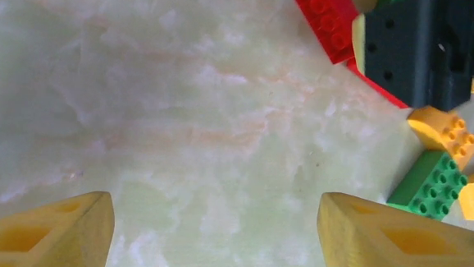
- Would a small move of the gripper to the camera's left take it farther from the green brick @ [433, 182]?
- yes
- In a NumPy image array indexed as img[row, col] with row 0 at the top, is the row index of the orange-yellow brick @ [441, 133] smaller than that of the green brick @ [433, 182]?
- yes
